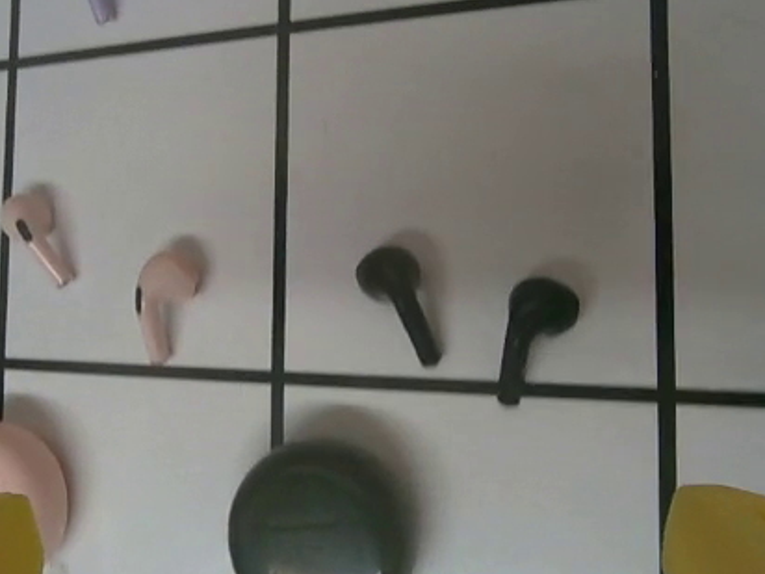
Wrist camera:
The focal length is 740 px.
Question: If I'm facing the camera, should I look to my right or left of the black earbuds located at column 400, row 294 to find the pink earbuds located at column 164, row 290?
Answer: Right

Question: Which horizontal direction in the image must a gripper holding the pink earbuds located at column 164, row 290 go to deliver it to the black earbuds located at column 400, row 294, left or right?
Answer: Right

